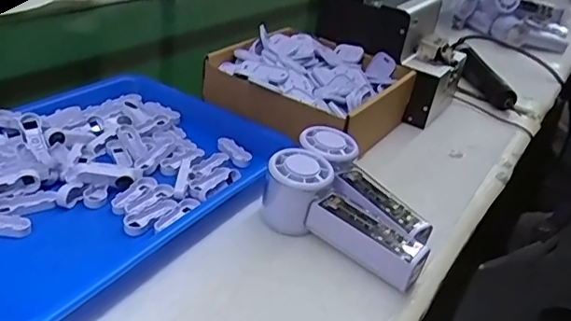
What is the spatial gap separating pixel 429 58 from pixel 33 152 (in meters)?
0.508

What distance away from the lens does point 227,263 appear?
0.430m

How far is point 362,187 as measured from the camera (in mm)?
478

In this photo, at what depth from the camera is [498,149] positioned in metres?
0.659

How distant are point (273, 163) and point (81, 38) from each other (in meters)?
0.765

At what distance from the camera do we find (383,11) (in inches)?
26.42

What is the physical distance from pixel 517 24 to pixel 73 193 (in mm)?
1044

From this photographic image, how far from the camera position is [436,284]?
0.440 m

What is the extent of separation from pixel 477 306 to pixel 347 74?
0.313 metres

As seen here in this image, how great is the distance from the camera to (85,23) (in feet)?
3.405

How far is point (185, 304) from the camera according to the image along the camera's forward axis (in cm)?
39.0

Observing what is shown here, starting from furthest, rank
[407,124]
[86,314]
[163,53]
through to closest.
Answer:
[163,53], [407,124], [86,314]

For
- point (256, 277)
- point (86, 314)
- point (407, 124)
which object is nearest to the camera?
point (86, 314)

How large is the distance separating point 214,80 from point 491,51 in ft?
2.043

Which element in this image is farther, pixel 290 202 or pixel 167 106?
pixel 167 106

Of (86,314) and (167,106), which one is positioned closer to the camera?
(86,314)

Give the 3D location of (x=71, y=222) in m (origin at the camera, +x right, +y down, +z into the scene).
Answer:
(-0.182, 0.053, 0.445)

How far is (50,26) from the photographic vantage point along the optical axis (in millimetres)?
1041

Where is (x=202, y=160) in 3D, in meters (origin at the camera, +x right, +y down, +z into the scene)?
(-0.084, 0.000, 0.531)

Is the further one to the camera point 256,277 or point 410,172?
point 410,172

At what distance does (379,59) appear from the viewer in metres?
0.692

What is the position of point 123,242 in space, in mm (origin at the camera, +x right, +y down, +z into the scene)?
(-132, 66, 427)

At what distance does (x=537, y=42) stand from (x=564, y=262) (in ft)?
2.408
